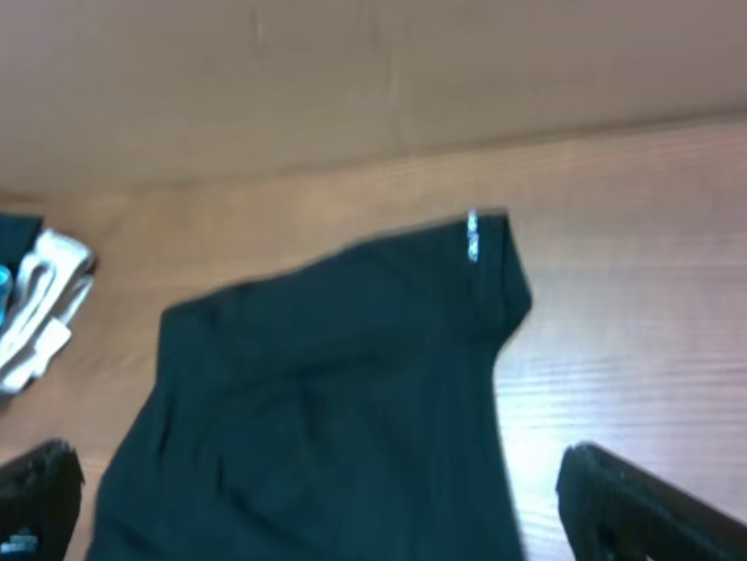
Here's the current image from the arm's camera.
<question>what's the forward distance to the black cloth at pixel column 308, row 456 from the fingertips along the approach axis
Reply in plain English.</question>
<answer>The black cloth at pixel column 308, row 456 lies ahead of the gripper tips, along the gripper axis, by 0.309 m.</answer>
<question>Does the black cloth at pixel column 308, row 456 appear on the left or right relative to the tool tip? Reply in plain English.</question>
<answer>To grasp the black cloth at pixel column 308, row 456, the jaws have to slide left.</answer>
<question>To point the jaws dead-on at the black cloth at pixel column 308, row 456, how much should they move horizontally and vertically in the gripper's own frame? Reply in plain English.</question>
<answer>To center the black cloth at pixel column 308, row 456 on the tool axis, the gripper moves 0.012 m to the left and 0.289 m down.</answer>
